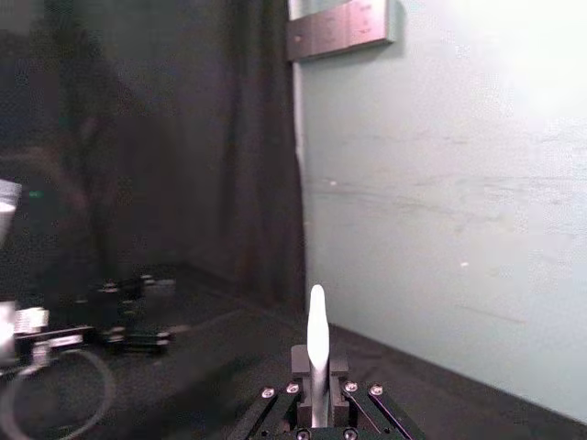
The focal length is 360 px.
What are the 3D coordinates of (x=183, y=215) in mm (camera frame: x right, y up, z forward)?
(-267, 12, 884)

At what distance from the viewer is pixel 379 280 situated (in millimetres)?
858

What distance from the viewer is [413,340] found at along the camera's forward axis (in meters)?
0.828

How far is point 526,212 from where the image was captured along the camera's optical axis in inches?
24.87

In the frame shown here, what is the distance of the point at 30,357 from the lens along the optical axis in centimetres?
32.8

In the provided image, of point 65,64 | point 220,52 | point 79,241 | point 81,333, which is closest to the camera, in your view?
point 81,333

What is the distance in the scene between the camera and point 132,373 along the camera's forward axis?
46.4cm

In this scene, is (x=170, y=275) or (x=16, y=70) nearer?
(x=16, y=70)

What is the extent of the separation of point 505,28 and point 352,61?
0.303 m

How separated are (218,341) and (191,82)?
58.0 cm

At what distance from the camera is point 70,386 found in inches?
17.43

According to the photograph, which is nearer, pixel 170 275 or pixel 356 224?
pixel 170 275

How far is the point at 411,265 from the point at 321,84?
47.5 cm

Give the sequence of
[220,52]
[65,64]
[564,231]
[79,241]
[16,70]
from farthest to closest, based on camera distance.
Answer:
[220,52], [79,241], [65,64], [16,70], [564,231]

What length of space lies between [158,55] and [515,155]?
0.735 metres

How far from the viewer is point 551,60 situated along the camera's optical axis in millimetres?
569

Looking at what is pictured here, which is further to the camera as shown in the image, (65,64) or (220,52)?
(220,52)

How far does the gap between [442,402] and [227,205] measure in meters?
0.661

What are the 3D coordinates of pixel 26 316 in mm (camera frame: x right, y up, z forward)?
(-252, -91, 338)

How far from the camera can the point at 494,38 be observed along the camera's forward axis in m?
0.614

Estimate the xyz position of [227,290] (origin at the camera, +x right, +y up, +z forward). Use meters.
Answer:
(-0.131, -0.138, 0.721)

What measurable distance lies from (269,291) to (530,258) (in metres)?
0.612

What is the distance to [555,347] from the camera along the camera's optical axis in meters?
0.639
